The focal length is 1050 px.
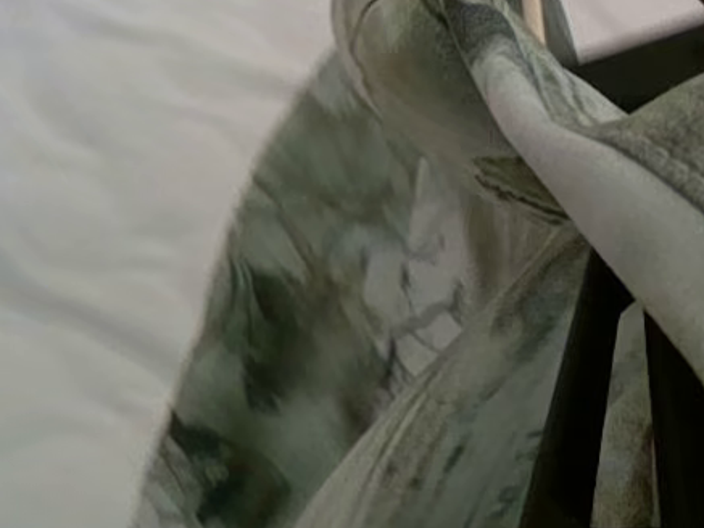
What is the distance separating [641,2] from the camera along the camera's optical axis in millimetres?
656

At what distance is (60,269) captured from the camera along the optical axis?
48.3 centimetres

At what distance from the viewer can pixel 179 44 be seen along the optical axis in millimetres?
567

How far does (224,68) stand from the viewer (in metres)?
0.561

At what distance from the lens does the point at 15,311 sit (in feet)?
1.522

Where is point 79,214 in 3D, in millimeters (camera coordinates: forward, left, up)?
(501, 113, 21)

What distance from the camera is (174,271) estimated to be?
0.493 meters

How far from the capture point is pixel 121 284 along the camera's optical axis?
0.484 meters

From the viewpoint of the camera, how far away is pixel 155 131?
53.3 centimetres

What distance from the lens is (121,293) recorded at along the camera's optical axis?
0.482 metres
